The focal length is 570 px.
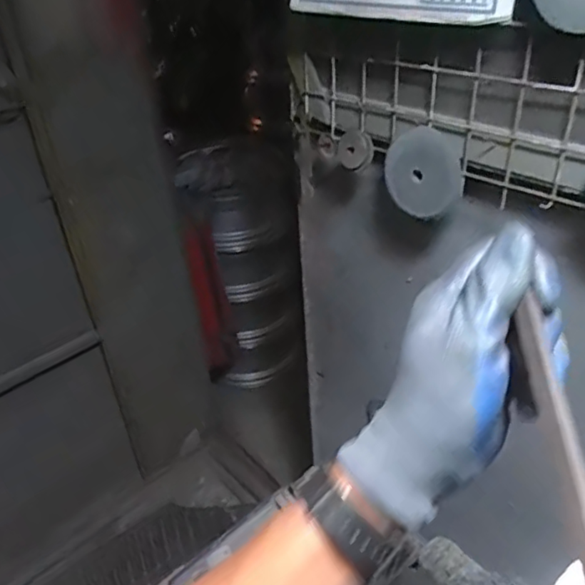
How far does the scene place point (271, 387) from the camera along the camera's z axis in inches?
75.36

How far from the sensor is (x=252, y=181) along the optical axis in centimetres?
166.3

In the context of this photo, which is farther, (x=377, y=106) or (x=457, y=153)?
(x=377, y=106)

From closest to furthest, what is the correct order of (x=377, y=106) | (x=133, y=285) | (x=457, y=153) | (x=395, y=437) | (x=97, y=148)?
(x=395, y=437) < (x=457, y=153) < (x=377, y=106) < (x=97, y=148) < (x=133, y=285)

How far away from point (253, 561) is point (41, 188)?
119.0cm

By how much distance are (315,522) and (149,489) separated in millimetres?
1484

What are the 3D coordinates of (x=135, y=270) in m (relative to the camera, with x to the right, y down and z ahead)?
(-0.432, -0.060, 1.566)

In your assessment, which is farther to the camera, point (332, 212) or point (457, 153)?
point (332, 212)

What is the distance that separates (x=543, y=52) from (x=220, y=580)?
0.51 meters

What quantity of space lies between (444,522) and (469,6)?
1.905ft

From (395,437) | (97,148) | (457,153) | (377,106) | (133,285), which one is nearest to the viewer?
(395,437)

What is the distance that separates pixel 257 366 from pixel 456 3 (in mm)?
1431

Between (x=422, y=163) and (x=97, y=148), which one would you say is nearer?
(x=422, y=163)

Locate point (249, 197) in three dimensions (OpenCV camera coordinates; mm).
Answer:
(-126, -276, 1658)

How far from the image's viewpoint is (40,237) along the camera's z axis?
138.4 centimetres

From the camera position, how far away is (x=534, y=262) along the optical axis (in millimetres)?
281

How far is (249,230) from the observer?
1685 millimetres

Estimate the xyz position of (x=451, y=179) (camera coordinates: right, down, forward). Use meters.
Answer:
(0.182, -0.130, 0.652)

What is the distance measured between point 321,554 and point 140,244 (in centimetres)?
134.2

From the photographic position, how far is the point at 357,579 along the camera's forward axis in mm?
287

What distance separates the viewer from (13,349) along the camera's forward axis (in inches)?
59.64

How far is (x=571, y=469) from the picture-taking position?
0.23m

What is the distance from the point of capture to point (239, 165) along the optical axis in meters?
1.67
